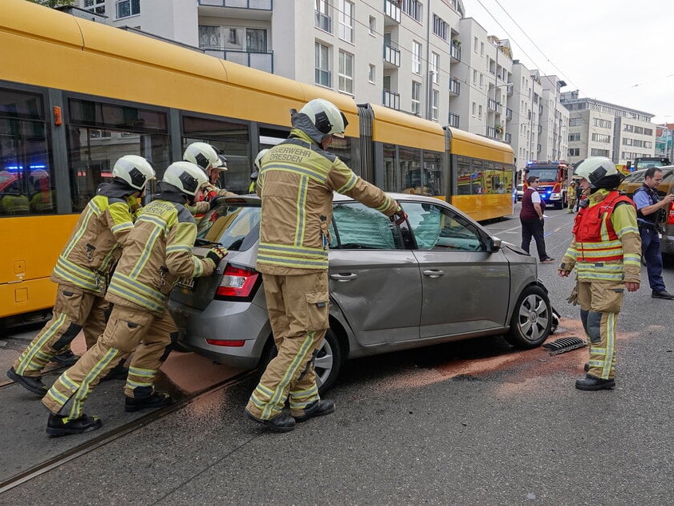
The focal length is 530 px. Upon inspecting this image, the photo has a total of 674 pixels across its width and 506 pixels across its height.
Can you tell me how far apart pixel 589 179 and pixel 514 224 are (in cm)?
1813

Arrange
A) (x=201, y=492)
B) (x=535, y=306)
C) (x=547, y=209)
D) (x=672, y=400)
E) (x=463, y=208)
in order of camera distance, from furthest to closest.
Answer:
(x=547, y=209)
(x=463, y=208)
(x=535, y=306)
(x=672, y=400)
(x=201, y=492)

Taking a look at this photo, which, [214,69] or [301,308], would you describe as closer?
[301,308]

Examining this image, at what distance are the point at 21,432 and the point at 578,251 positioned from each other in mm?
4420

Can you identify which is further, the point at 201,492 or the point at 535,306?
the point at 535,306

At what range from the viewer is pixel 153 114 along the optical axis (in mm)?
6547

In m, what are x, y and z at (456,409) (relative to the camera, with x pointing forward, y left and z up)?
(3.80, -0.85, -1.12)

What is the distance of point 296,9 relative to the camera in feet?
76.1

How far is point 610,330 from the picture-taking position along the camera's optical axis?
422 cm

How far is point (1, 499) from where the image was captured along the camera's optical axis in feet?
8.83

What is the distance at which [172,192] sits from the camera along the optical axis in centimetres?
359

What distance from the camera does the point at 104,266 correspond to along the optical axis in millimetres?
4027

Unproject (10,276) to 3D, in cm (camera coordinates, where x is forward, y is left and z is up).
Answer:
(524, 326, -24)

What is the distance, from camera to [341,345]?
4048mm

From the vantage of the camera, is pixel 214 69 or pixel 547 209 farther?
pixel 547 209

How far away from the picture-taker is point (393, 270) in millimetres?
4139

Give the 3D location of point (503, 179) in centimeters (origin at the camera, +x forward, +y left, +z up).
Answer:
(2221, -696, 305)

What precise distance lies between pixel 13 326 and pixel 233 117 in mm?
3907

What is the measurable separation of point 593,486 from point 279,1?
24.0m

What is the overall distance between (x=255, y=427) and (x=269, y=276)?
1.04m

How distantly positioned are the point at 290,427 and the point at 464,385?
157cm

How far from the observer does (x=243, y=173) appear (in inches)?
313

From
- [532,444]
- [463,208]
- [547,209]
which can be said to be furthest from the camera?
[547,209]
